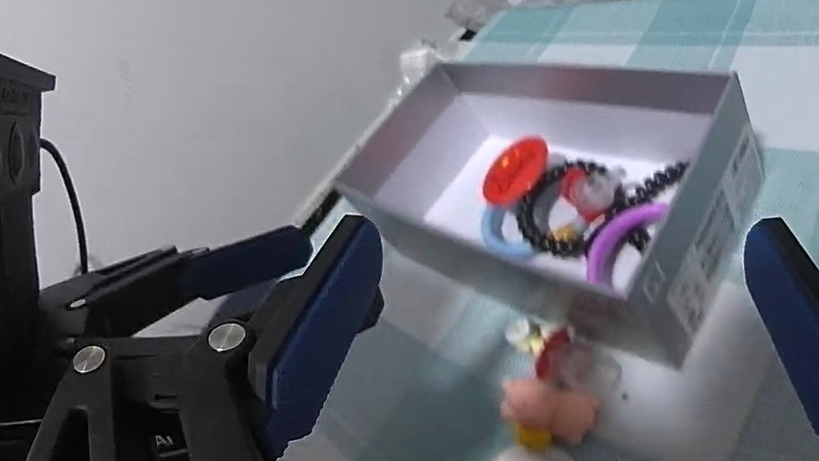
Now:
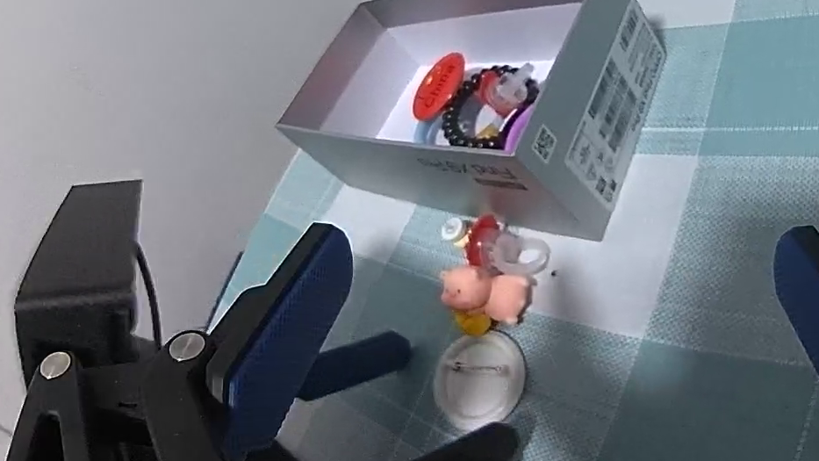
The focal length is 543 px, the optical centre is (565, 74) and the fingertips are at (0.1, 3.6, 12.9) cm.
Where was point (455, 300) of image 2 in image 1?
[518, 412]
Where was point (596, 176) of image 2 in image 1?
[689, 309]
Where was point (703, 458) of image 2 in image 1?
out of view
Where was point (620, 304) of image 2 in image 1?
[693, 439]
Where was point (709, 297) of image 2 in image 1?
[791, 446]
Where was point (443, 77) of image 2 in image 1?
[522, 163]
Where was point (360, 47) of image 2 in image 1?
[430, 110]
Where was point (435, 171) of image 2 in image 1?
[516, 274]
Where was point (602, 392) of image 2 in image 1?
out of view
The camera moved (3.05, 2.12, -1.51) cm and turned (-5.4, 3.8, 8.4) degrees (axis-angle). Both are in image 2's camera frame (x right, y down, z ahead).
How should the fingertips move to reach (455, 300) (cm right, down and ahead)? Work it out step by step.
In image 1: (518, 412)
Lens distortion: too large to triangulate
Depth by eye ≈ 18.9 cm
Right of the camera ≈ -4.2 cm
Down from the camera ≈ 8.5 cm
From the fingertips = (right, down, depth) − fingertips = (-4.2, 8.5, 18.9) − (0.1, 3.6, 12.9) = (-4.3, 4.9, 6.0) cm
If I closed now, would that point be between the fingertips? no
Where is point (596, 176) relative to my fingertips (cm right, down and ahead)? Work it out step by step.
In image 1: (689, 309)
Lens distortion: too large to triangulate
Depth by eye ≈ 19.8 cm
Right of the camera = (x − centre x) × depth / focal length = (596 − 565) × 19.8 / 543 = 1.1 cm
Down from the camera = (y − centre y) × depth / focal length = (176 − 74) × 19.8 / 543 = 3.7 cm
From the fingertips = (right, down, depth) − fingertips = (1.1, 3.7, 19.8) − (0.1, 3.6, 12.9) = (1.0, 0.1, 6.9) cm
If I closed now, would that point be between the fingertips? no
